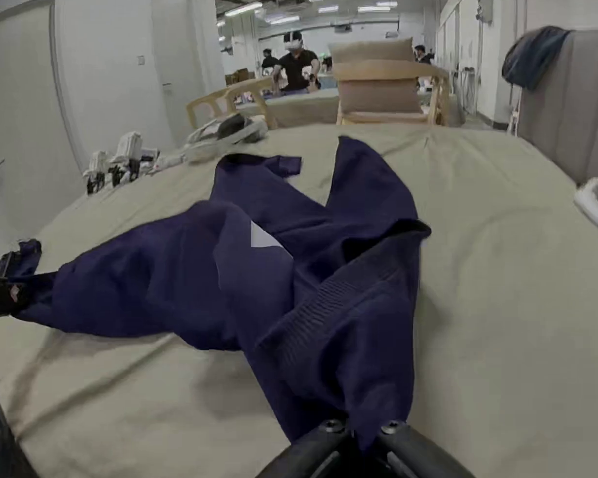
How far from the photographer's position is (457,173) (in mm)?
454

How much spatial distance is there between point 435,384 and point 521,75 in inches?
33.78

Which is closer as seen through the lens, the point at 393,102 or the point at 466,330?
the point at 466,330

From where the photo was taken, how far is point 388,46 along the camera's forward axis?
978mm

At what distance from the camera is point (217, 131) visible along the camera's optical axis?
883 mm

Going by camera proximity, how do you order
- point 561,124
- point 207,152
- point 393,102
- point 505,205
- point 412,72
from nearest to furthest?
point 505,205 → point 561,124 → point 207,152 → point 412,72 → point 393,102

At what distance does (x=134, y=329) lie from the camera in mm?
268

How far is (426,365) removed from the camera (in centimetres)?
17.5

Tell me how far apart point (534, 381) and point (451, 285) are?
12.1 centimetres

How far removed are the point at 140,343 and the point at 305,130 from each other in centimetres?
87.6

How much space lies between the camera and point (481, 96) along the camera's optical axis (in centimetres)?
306.8

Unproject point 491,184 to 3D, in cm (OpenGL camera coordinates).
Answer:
(32.8, 11.0, -40.4)

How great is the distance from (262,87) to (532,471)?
1832mm

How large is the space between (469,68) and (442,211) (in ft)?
15.337

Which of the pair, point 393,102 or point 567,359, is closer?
point 567,359

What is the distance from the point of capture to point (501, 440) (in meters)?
0.110

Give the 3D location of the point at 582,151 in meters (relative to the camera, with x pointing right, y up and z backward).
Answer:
(0.567, 0.227, -0.353)

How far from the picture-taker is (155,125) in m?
2.655

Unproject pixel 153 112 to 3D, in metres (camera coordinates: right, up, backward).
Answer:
(-1.599, 1.372, -2.588)

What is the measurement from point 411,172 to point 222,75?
4044mm

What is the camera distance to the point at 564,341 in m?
0.148

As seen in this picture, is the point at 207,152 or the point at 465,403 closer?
the point at 465,403

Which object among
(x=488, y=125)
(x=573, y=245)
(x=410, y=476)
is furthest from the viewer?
(x=488, y=125)
